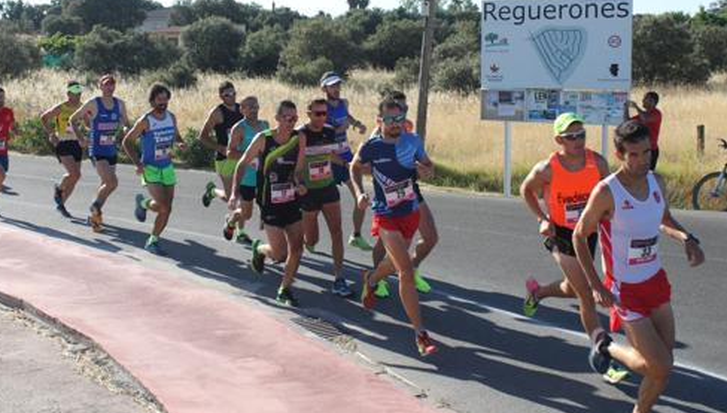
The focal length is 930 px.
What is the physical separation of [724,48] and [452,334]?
156 ft

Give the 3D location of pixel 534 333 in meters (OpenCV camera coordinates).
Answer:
(1.32, 0.98, 7.29)

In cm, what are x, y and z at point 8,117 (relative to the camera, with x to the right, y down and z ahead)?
(-504, -127, 1306)

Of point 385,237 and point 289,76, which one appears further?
point 289,76

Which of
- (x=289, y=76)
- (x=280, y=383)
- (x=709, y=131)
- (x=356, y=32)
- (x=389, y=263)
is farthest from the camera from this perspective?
(x=356, y=32)

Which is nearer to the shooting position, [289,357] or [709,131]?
[289,357]

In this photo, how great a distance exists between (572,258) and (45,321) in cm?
401

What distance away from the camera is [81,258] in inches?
372

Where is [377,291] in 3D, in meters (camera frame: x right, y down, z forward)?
(0.13, 0.76, 8.38)

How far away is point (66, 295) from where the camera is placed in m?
7.85

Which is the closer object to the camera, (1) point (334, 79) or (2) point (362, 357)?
(2) point (362, 357)

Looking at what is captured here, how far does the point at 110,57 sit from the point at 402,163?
161 feet

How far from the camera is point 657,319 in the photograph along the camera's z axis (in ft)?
16.4

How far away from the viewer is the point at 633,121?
5103 mm

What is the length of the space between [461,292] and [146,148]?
3791 mm

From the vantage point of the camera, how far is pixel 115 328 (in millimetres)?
6897

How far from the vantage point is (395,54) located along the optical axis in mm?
54791

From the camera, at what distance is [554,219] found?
21.0ft

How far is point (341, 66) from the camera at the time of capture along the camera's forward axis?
51.6 meters

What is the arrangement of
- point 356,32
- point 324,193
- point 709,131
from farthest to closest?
point 356,32, point 709,131, point 324,193

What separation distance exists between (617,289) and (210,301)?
3.82 meters

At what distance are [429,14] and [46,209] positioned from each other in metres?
8.68

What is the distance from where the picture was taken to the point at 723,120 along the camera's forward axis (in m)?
23.0
